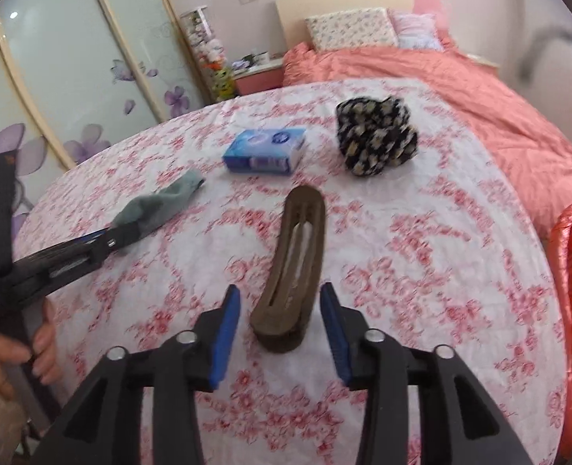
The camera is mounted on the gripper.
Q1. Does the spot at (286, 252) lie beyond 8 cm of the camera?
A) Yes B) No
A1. A) Yes

